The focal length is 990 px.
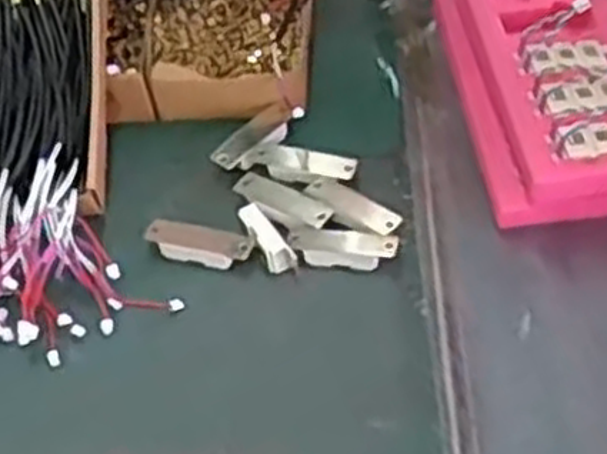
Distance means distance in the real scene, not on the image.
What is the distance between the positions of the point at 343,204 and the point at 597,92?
234 mm

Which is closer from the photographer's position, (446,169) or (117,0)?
(446,169)

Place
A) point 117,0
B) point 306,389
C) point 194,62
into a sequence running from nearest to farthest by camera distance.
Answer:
1. point 306,389
2. point 194,62
3. point 117,0

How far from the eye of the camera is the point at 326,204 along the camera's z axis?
2.760ft

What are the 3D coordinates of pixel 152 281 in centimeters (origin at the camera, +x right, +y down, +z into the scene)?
(-11.8, 4.5, 80.4)

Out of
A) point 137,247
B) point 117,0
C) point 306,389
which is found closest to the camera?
point 306,389

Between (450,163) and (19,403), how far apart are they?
0.410 m

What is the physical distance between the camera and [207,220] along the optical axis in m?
0.833

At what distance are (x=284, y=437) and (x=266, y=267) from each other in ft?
0.506

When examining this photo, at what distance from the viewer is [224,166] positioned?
2.896ft

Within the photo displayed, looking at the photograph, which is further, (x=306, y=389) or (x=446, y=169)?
(x=446, y=169)

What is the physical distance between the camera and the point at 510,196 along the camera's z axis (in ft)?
2.667

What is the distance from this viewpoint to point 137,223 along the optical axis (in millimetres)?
844

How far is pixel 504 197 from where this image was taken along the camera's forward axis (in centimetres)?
81.9

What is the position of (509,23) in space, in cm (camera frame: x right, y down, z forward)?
(18.7, -18.5, 89.3)

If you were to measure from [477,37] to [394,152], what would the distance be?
5.14 inches

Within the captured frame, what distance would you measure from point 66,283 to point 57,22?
255 mm

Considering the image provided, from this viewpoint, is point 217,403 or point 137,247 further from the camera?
point 137,247

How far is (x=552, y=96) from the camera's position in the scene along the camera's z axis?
812mm

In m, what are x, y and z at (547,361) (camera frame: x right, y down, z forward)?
(0.185, 0.102, 0.729)

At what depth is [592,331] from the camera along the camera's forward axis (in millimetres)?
744

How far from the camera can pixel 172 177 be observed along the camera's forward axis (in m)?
0.885

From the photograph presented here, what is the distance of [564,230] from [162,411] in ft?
1.190
